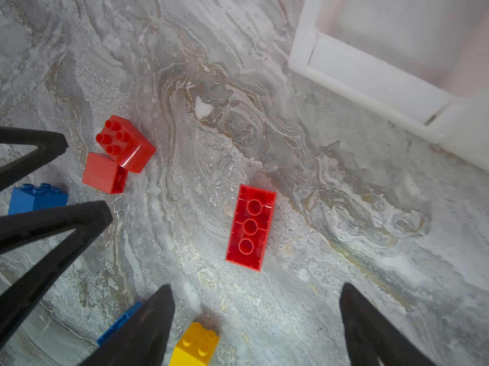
which way would the blue lego at (30,199) have to go, left or right, to be in the middle of the frame horizontally?
Right

With the blue lego at (30,199) as the fixed target, is the yellow cube at (195,348) moved down or up in the image?
Up

What horizontal direction, left or right, takes the blue lego at (30,199) to the yellow cube at (195,348) in this picture?
Right

If the gripper moves 4.9 centimetres forward, will its fingertips undershoot the blue lego at (30,199)? Return a boolean.
True

